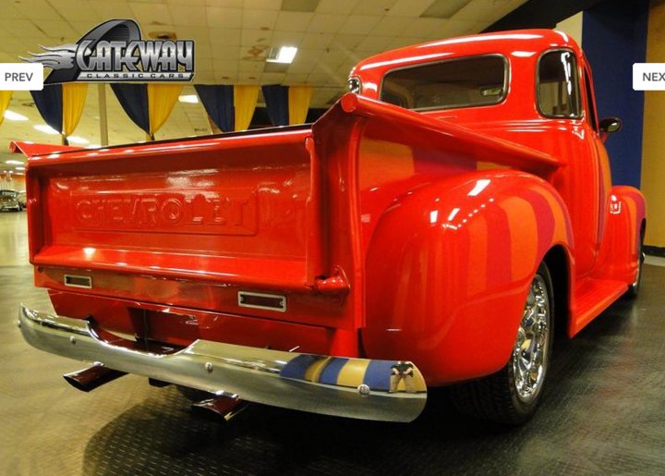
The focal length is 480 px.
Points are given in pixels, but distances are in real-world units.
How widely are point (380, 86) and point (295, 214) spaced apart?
2.10 metres

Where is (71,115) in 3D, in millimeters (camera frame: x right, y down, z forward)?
(-6490, -3055, 12055)

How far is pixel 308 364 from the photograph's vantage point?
1.36 metres

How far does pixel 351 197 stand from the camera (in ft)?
4.41

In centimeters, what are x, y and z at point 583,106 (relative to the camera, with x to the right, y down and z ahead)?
(148, -77, 286)

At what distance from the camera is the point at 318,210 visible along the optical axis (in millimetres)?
1341

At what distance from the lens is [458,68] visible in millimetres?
3008

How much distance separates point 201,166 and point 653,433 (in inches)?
81.7

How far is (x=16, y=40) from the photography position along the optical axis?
9758 millimetres

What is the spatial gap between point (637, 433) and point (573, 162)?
1.38 meters

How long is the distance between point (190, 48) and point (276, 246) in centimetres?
968

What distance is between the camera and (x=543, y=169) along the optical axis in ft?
8.08

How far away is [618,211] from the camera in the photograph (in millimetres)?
3525

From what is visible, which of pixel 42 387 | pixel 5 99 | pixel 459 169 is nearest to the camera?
pixel 459 169

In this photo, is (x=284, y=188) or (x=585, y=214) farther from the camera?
(x=585, y=214)

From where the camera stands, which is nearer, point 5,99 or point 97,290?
point 97,290

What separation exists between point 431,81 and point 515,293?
6.31 ft

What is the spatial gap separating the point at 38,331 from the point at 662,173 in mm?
9064

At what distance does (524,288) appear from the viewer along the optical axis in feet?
5.58

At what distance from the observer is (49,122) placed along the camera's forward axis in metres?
12.1

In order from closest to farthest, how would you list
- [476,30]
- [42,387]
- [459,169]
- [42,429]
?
[459,169]
[42,429]
[42,387]
[476,30]

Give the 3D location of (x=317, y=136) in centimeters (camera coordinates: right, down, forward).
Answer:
(-4, -28, 132)

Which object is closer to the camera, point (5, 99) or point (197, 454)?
point (197, 454)
